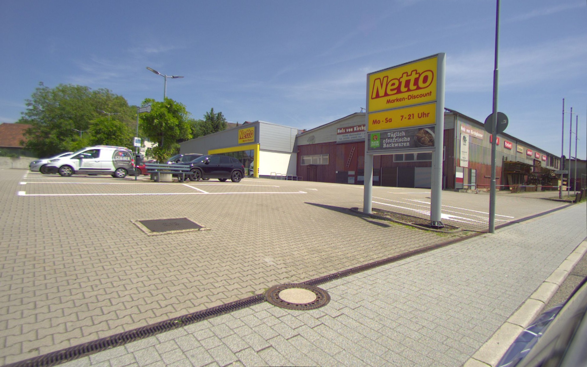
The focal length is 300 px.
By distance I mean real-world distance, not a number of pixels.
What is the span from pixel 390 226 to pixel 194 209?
5.24 metres

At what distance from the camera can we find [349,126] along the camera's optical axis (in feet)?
115

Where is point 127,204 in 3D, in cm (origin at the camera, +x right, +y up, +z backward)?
(-423, -60, -794)

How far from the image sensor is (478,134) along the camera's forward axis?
29.9 meters

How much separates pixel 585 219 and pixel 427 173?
53.0 feet

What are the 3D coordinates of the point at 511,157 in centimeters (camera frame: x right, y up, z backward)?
(2729, 270, -3737)

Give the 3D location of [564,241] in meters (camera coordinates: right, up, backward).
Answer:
(6.64, -1.43, -7.34)

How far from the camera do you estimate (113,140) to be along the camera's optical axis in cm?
2467

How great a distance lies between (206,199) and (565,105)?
2614 centimetres

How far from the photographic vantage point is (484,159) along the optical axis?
101 ft

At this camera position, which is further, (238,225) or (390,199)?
(390,199)

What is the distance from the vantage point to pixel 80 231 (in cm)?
528

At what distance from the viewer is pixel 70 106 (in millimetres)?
54741

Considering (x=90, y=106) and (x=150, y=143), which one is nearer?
(x=150, y=143)

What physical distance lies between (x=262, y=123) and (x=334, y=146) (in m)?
9.34

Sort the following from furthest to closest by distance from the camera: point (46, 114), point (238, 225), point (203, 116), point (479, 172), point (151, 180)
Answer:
point (203, 116) → point (46, 114) → point (479, 172) → point (151, 180) → point (238, 225)

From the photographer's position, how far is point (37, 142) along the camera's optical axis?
51936 millimetres

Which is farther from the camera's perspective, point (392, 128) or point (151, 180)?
point (151, 180)

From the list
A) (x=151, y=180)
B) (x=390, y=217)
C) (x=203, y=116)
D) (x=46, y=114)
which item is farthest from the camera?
(x=203, y=116)

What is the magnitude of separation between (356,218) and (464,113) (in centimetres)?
2464

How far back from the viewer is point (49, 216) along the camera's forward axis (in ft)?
20.0

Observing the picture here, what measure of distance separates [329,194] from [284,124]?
27199 mm

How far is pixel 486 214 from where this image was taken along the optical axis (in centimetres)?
1170
